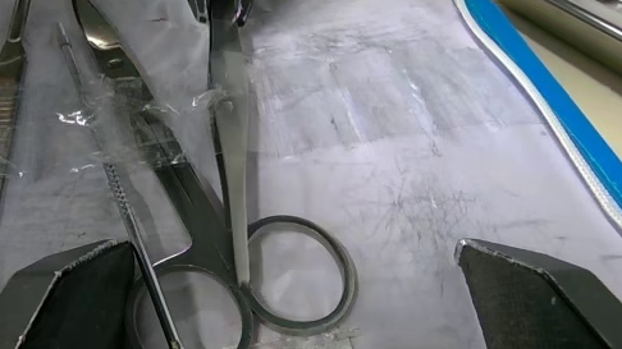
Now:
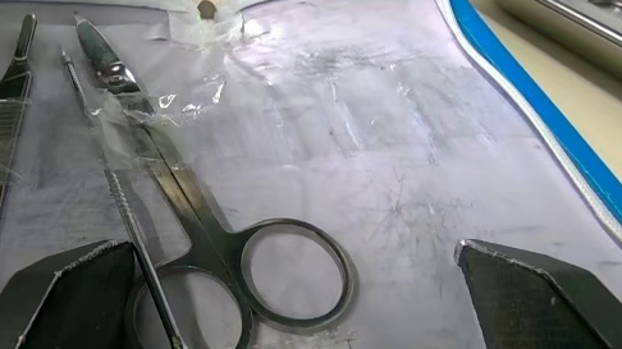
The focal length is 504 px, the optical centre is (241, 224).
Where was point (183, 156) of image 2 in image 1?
[183, 148]
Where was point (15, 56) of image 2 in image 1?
[9, 38]
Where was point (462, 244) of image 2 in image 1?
on the gripper
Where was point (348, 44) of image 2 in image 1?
[351, 22]
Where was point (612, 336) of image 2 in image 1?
on the gripper
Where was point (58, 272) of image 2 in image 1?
on the gripper
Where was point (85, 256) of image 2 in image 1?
on the gripper
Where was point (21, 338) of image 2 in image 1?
on the gripper
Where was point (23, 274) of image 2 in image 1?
on the gripper
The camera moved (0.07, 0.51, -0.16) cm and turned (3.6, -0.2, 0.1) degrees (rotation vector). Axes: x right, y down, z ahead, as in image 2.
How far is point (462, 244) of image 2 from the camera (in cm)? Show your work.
In image 1: it moves with the camera, so can't triangulate
Depth ≈ 10.4 cm
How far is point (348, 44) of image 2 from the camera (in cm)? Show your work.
In image 1: (351, 22)
Lens distortion: small
Corrected for the turn = (351, 22) rotated by (-3.6, 0.2, -0.1) degrees = (350, 58)
Parallax in y = 58 - 44 = 14 px
Pixels from centre = 58 - 224 = -166 px
Depth = (focal length × move down - pixels from centre × move ahead) / parallax = (504 × 0.51 - (-166) × (-0.16)) / 14 = (257.04 - 26.56) / 14 = 230.48 / 14 = 16.5 cm
